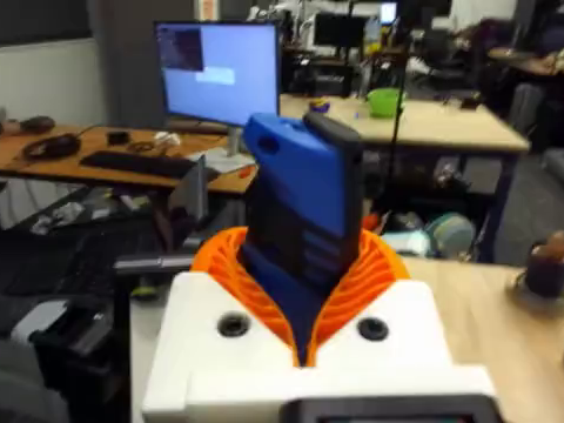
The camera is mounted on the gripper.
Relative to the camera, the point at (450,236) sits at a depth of 1.14 metres.
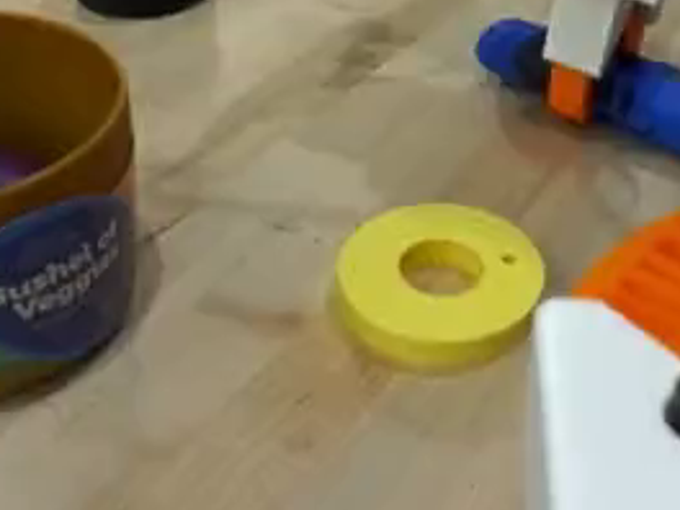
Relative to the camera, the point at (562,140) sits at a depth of 0.50 metres.
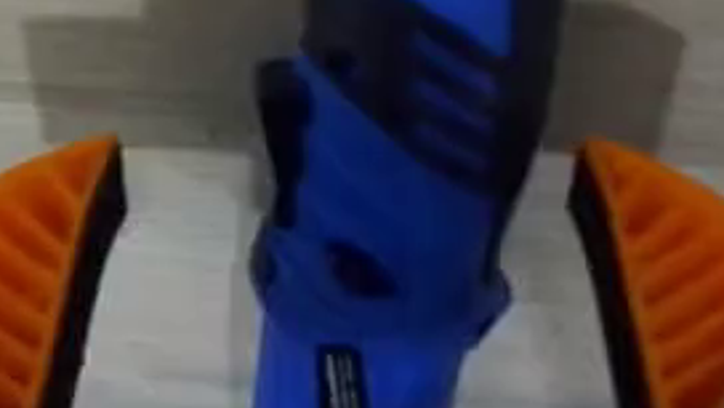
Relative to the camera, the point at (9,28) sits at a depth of 0.21 metres.
